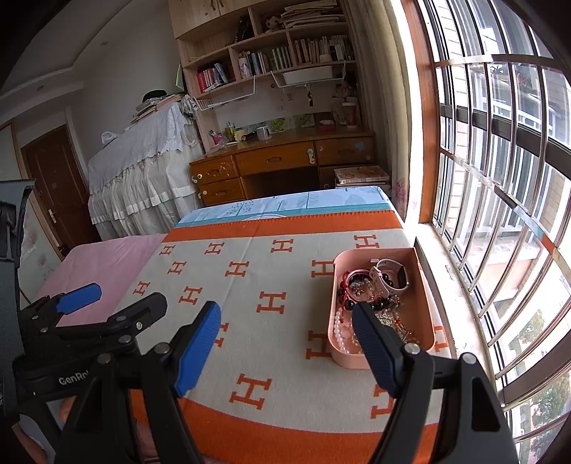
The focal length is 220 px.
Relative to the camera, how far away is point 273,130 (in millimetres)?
1584

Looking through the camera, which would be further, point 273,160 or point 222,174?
point 222,174

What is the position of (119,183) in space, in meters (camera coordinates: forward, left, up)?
(1.439, 1.462, 0.545)

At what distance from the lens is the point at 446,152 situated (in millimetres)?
662

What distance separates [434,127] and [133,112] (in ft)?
7.380

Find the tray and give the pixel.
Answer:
(426,296)

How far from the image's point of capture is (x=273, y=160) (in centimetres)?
122.3

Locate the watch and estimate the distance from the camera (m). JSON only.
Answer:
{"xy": [390, 277], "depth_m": 0.326}

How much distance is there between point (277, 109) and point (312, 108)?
274 millimetres

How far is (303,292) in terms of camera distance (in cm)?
35.0

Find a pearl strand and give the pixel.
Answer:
(338,330)

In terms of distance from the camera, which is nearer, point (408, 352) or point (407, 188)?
point (408, 352)

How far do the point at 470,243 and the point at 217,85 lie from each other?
1791 mm

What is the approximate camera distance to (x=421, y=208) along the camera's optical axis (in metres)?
0.928

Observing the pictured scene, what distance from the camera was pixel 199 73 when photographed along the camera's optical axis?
120.4cm

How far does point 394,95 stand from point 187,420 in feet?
3.180

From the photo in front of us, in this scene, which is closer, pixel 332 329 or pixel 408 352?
pixel 408 352

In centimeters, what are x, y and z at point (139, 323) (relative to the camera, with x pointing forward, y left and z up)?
(10.5, 9.0, -4.8)

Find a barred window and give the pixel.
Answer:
[499, 178]

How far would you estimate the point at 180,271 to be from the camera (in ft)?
1.534

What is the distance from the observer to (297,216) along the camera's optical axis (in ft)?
1.789
